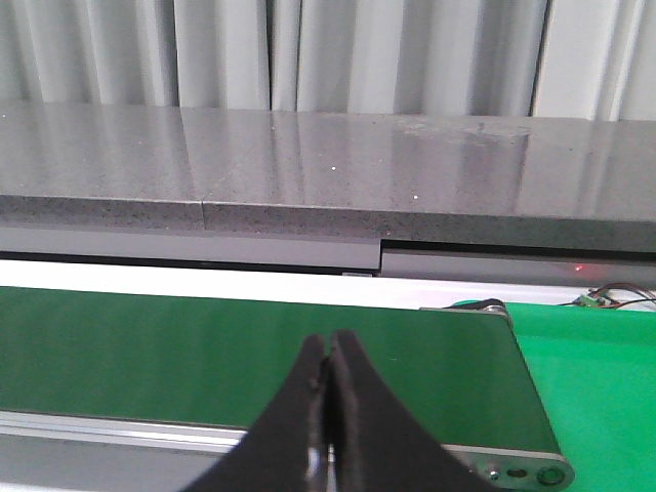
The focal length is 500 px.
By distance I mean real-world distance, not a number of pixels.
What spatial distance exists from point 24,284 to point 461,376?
524 mm

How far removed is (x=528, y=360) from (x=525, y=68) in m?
0.82

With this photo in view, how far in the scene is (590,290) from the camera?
614mm

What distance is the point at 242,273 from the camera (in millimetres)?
646

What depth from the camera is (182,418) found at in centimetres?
32.9

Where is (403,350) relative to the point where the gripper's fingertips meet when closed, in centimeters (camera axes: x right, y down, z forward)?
(5.9, 5.9, 27.9)

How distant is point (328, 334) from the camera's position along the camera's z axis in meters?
0.41

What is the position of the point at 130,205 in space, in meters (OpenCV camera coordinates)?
(-0.238, -0.035, 0.622)

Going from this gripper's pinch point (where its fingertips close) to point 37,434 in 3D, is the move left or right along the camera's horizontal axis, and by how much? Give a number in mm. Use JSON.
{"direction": "left", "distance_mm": 194}

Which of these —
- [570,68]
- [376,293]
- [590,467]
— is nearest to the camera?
[590,467]

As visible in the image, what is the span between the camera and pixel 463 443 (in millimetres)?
311

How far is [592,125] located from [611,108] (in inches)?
3.72

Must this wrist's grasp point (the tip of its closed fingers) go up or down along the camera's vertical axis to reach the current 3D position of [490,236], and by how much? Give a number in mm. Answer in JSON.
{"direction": "up", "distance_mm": 29}

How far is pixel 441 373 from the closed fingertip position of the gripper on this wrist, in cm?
27.7

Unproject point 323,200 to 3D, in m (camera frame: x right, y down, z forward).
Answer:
(-0.002, -0.042, 0.624)

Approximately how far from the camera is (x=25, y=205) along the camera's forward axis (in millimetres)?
638

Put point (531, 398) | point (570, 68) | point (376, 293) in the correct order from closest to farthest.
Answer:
point (531, 398) → point (376, 293) → point (570, 68)

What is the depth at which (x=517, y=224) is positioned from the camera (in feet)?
1.93

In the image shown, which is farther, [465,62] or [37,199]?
[465,62]

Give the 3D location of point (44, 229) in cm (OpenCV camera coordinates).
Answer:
(-36.3, -0.6, 65.9)

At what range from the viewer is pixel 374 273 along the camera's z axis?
652 mm

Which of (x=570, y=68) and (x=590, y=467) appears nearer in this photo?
(x=590, y=467)

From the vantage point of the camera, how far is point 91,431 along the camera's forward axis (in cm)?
33.8

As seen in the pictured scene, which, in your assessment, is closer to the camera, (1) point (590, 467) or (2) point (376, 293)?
(1) point (590, 467)

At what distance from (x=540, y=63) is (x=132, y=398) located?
108.3 centimetres

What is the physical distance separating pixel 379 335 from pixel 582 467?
175mm

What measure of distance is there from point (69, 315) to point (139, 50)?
90.0cm
